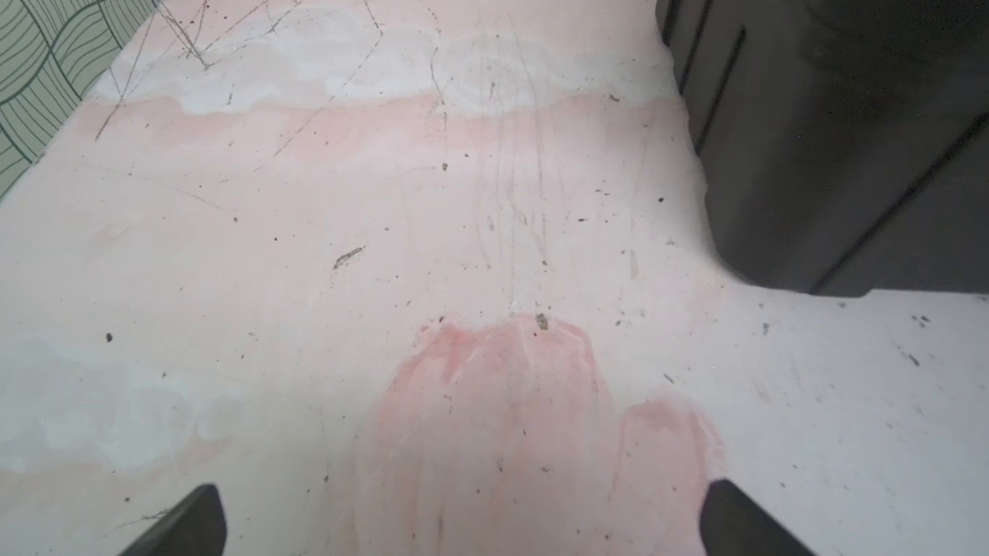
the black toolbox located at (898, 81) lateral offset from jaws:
Right: 100 millimetres
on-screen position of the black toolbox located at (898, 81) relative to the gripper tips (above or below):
Above
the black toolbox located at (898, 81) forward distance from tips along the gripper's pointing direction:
51 millimetres
